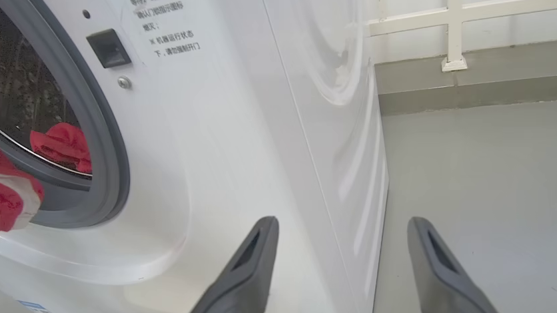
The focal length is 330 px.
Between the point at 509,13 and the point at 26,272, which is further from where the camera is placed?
the point at 509,13

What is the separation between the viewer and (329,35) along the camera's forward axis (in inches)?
13.37

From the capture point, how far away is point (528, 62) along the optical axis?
865 millimetres

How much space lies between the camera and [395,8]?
1007mm

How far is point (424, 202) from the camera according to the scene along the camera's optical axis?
2.121 feet

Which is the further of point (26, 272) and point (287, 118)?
point (26, 272)

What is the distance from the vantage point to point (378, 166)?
58.0 centimetres

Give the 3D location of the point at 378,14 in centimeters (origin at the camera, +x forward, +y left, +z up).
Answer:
(101.9, -30.3, 42.9)

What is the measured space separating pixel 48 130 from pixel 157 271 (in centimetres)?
24.7

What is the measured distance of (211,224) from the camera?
0.275 m

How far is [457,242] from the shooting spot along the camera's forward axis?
0.535 meters

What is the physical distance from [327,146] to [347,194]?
85 mm

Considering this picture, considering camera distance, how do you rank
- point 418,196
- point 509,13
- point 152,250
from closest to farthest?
point 152,250, point 418,196, point 509,13

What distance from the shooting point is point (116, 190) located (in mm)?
318

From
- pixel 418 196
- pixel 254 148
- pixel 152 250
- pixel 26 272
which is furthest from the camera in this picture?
pixel 418 196

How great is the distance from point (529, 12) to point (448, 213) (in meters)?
0.769

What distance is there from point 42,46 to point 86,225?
0.205 meters

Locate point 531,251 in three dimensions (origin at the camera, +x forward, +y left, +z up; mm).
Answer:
(467, -418, -154)

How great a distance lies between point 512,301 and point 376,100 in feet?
1.317

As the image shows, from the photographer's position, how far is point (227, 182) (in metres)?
0.238

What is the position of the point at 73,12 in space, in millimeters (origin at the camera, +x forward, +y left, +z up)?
(224, 120, 84)

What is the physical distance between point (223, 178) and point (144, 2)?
11.0 centimetres

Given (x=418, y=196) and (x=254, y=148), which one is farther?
(x=418, y=196)
